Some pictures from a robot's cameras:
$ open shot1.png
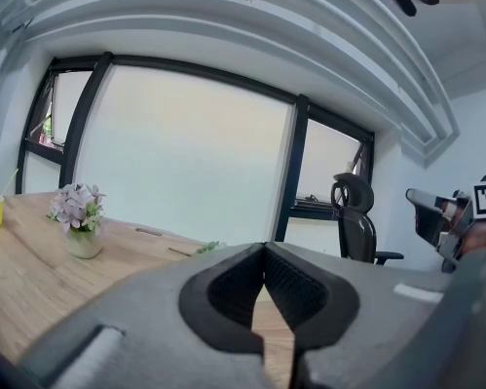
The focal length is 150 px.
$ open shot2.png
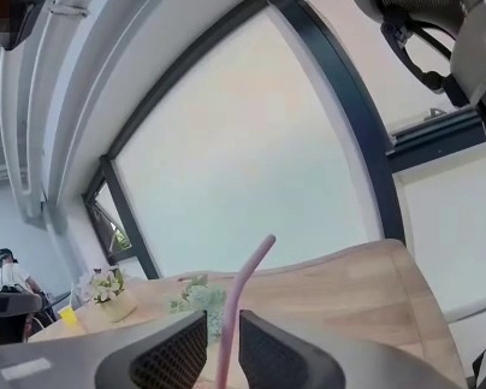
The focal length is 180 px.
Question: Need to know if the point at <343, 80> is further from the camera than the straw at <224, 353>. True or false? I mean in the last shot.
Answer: true

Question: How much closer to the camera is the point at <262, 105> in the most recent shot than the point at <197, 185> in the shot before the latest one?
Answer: 19.3 centimeters

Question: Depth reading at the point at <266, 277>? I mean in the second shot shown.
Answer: roughly 43.6 centimeters

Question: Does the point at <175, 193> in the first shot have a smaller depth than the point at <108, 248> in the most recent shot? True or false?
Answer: true

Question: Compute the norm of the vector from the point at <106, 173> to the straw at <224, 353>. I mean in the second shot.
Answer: roughly 177.0 centimeters

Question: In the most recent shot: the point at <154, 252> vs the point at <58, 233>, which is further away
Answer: the point at <58, 233>

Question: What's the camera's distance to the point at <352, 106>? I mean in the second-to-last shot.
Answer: roughly 83.2 centimeters

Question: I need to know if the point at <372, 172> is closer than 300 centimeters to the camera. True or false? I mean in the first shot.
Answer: true

